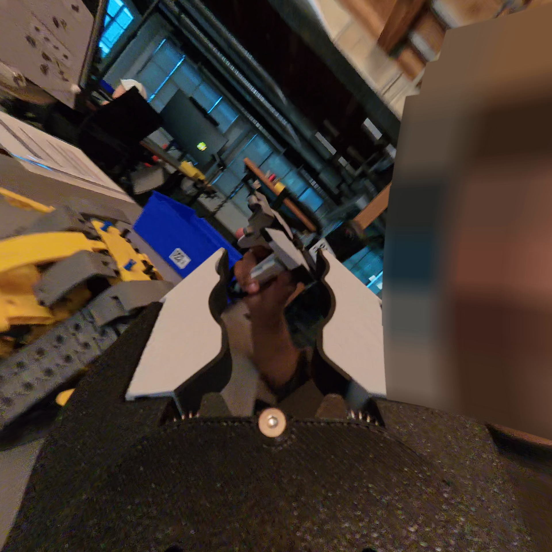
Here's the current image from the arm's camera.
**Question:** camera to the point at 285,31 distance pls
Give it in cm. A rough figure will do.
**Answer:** It's about 317 cm away.

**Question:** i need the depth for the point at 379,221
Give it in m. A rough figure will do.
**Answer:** It's 4.42 m away.

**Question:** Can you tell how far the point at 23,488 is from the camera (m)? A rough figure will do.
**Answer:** 0.14 m.

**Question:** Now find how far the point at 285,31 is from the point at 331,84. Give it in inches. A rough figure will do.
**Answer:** About 36 in apart.

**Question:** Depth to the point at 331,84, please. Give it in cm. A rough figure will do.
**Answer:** Roughly 328 cm.

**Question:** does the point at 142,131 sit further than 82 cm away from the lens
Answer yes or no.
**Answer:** yes

